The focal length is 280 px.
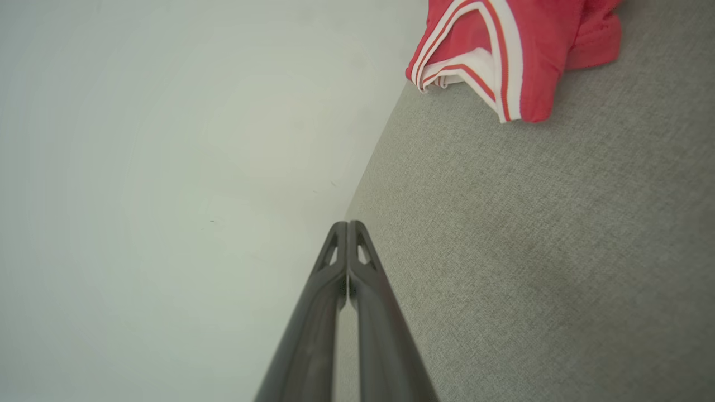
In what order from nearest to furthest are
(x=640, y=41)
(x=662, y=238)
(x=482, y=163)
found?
(x=662, y=238), (x=640, y=41), (x=482, y=163)

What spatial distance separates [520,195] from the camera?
0.588ft

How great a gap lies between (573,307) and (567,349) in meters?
0.021

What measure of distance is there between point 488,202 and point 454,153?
0.239 ft

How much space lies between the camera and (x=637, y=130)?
5.12 inches

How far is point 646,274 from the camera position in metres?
0.114

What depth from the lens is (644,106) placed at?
0.129 meters

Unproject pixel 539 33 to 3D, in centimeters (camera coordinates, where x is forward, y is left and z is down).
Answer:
(14.8, -10.2, -10.6)

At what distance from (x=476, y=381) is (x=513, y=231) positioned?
0.097 meters

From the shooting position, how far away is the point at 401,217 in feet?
0.993

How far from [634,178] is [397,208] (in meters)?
0.207

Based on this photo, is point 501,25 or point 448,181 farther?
point 448,181

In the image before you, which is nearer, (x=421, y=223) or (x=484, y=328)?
(x=484, y=328)

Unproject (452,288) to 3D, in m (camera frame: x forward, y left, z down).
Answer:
(0.207, -0.072, 0.049)

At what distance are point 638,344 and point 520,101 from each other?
0.136 meters

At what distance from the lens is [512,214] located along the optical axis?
0.591ft

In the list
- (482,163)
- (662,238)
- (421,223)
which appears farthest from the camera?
(421,223)

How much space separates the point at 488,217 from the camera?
0.645ft

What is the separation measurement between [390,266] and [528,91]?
0.195 m

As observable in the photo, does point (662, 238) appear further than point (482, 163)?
No

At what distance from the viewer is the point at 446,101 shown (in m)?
0.292

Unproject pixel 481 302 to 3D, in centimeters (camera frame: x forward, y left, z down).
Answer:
(18.1, -8.3, 5.3)

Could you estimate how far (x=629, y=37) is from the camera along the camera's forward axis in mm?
143
